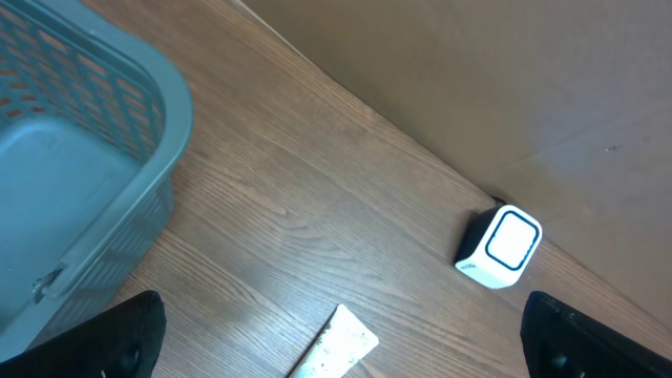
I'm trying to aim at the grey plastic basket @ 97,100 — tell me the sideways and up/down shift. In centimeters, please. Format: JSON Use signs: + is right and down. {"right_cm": -25, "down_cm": 0}
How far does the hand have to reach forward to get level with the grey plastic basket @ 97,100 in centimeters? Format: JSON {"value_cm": 28}
